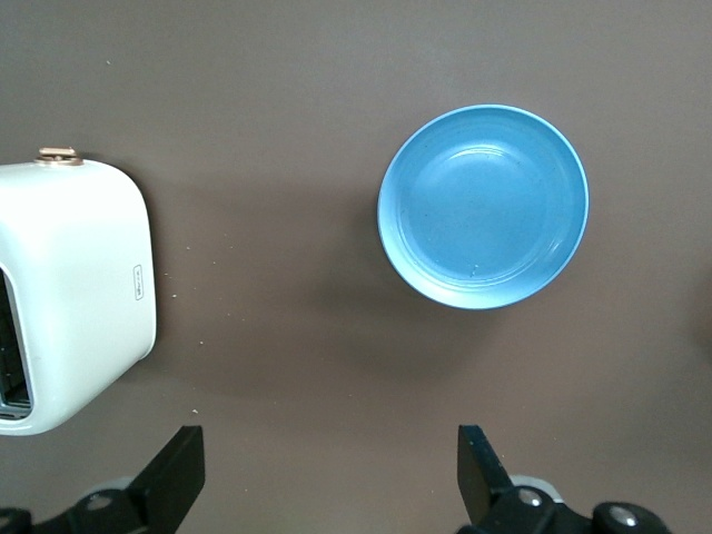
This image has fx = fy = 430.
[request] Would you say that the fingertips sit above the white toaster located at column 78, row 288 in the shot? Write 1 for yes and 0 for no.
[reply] 0.
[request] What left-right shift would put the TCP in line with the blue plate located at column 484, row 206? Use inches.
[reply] That's 5.3 inches to the right.
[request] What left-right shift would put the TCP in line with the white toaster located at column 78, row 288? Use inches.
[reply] That's 9.0 inches to the left.
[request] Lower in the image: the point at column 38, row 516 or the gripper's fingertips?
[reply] The point at column 38, row 516 is lower in the image.
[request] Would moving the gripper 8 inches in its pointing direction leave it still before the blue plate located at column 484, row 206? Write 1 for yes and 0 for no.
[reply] 1
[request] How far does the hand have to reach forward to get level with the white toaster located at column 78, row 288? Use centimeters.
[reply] Estimated 20.1 centimeters.
